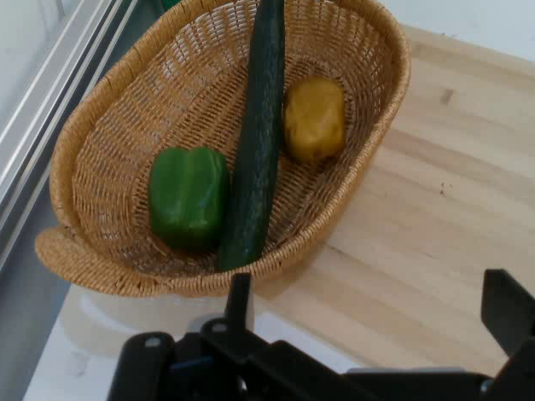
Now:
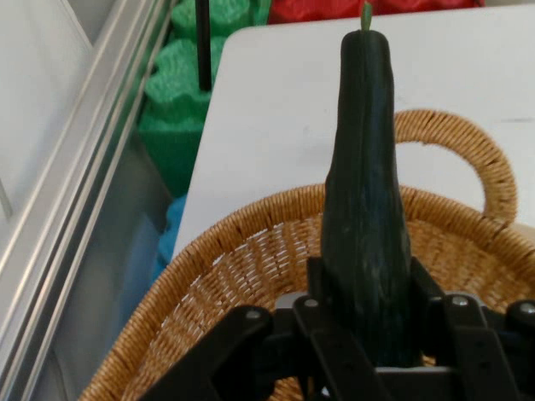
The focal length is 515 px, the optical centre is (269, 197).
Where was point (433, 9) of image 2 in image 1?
out of view
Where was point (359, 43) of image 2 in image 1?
out of view
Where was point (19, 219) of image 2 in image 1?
[68, 22]
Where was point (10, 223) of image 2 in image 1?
[62, 24]
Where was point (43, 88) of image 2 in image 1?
out of view
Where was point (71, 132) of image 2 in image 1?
out of view
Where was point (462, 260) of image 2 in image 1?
[349, 26]
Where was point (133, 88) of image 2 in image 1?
out of view
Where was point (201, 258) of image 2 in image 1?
[189, 12]
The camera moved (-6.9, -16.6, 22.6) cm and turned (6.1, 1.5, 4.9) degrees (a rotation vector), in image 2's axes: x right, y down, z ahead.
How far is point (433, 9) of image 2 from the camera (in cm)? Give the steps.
Same point in image 1: out of view, so can't triangulate
Estimated depth ~ 65.2 cm
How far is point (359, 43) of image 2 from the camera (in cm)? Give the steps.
Same point in image 1: out of view, so can't triangulate
Estimated depth ~ 19.4 cm
